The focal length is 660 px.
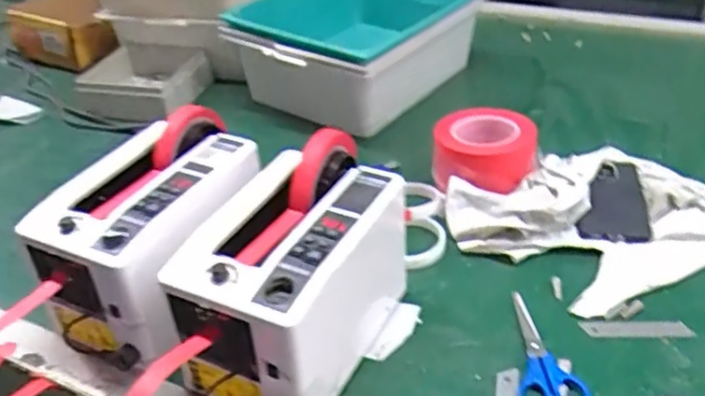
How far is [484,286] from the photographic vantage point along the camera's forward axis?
0.700 m

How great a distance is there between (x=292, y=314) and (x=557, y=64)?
0.854m

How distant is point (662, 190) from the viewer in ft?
2.491

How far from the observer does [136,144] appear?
2.330ft

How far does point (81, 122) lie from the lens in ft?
3.353

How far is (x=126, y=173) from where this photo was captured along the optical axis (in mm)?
667

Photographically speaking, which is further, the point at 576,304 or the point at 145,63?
the point at 145,63

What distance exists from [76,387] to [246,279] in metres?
0.224

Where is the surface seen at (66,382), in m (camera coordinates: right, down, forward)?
(-0.267, 0.173, 0.621)

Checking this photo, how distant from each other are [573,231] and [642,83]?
1.576 feet

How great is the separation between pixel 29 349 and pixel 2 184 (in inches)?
15.46

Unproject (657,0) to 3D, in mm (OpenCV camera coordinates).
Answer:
(766, -496, 1667)

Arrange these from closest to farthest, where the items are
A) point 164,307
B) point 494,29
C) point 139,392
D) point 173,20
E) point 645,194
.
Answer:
point 139,392, point 164,307, point 645,194, point 173,20, point 494,29

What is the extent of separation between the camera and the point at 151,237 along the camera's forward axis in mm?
570

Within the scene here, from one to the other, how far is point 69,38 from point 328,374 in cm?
84.0

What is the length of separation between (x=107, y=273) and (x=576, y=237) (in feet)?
1.617

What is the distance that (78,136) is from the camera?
100.3 centimetres

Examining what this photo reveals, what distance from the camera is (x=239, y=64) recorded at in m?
1.068

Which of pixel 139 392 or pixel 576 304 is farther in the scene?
pixel 576 304

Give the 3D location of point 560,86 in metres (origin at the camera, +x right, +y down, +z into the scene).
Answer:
(0.353, -0.189, 1.126)

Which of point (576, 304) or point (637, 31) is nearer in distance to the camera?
point (576, 304)

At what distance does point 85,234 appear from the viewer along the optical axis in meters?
0.588

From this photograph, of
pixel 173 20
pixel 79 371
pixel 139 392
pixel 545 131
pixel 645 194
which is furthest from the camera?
pixel 173 20
